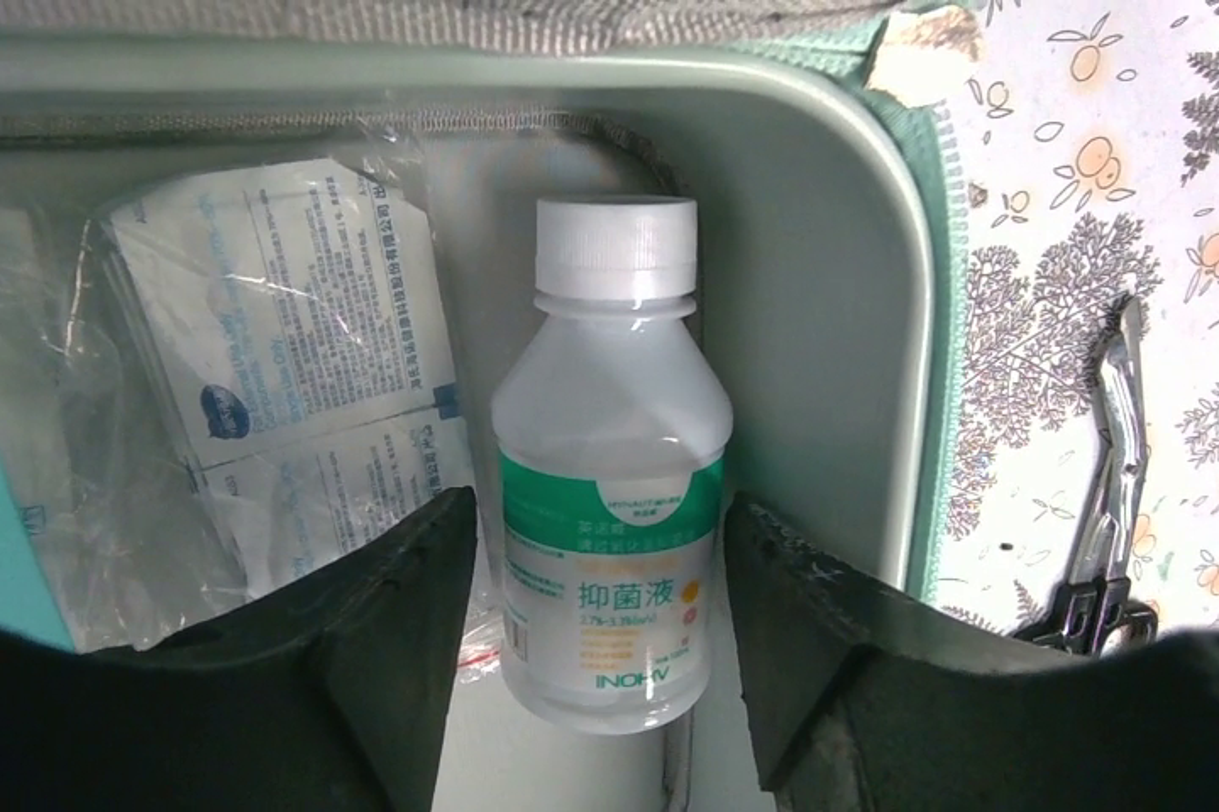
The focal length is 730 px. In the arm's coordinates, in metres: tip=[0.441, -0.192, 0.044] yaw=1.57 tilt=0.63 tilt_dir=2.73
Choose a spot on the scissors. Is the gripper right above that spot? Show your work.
Scissors: pixel (1097, 613)
Spot straight below the gripper: (595, 505)
Error right in the image: about 0.189 m
Error up in the image: about -0.076 m
Image right, in the arm's axes = (cos(yaw), sin(yaw)) = (cos(1.57), sin(1.57)) = (0.001, 1.000)
Image up, in the arm's axes = (-sin(yaw), cos(yaw)) = (-1.000, 0.001)
Move = error right * image right + error up * image up = 0.189 * (0.001, 1.000) + (-0.076) * (-1.000, 0.001) = (0.076, 0.189) m
New position = tip + move = (0.441, -0.192) + (0.076, 0.189) = (0.517, -0.003) m
Length of the move = sqrt(0.076^2 + 0.189^2) = 0.204 m
Lined up (within 0.02 m)? 0.204 >= 0.02, so no
